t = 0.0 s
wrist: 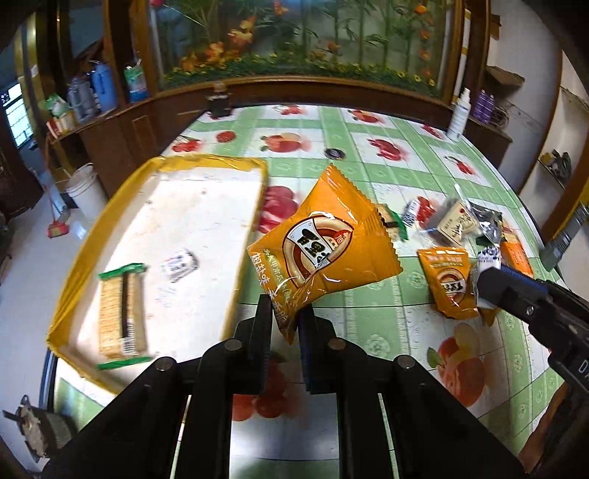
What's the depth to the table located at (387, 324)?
~18.0 centimetres

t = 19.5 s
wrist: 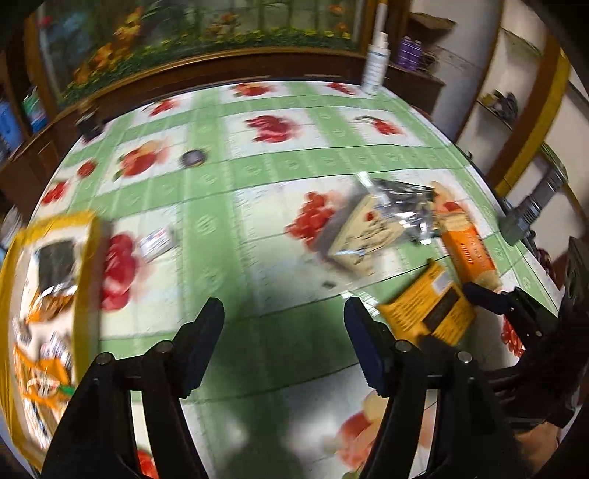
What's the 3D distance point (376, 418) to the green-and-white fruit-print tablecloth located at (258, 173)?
~26.9 centimetres

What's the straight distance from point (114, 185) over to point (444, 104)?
~181.0 centimetres

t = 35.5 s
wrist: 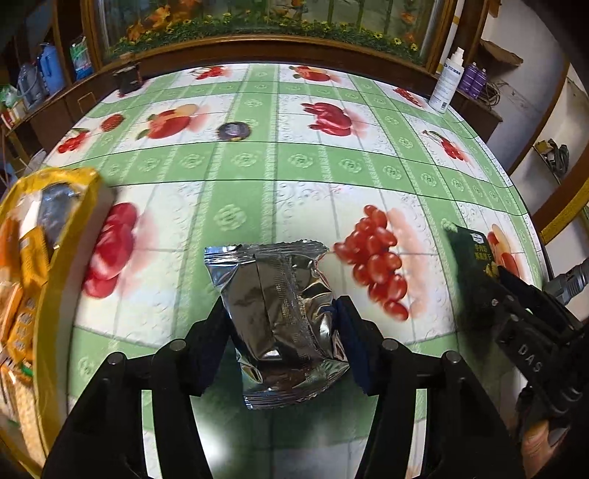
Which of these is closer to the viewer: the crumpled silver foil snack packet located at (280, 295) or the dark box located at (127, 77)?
The crumpled silver foil snack packet

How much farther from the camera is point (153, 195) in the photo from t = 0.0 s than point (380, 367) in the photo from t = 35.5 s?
22.7 centimetres

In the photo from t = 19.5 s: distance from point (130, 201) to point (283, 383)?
~25.5 centimetres

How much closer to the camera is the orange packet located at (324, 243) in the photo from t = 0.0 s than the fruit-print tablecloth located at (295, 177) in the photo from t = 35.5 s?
8.7 centimetres

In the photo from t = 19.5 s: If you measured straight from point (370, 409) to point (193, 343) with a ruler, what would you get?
~14.3 centimetres

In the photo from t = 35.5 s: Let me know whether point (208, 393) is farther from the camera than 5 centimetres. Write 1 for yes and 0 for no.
1

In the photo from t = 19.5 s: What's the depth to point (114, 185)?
~24.4 centimetres

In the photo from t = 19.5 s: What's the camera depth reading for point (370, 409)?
~12.8 centimetres

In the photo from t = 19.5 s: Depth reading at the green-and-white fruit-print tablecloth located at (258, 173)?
~25.3 centimetres

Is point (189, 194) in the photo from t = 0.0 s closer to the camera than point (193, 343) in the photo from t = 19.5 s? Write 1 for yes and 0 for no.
0

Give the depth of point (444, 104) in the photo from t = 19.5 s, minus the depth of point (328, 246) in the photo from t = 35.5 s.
90.6 centimetres

